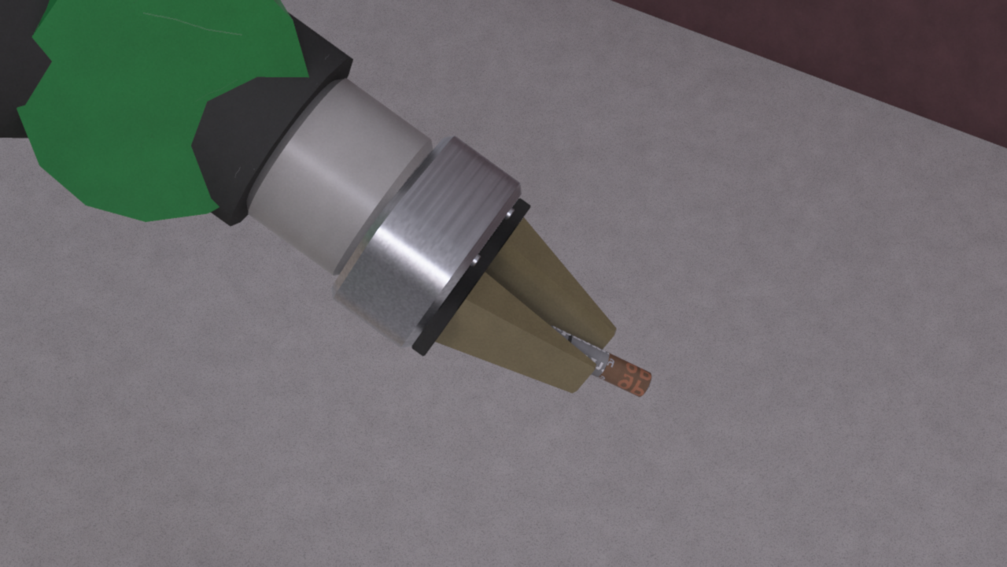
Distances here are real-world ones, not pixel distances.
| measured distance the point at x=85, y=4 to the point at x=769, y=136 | 2.28 m |
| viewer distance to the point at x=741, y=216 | 2.55 m |
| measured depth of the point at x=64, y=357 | 2.16 m |
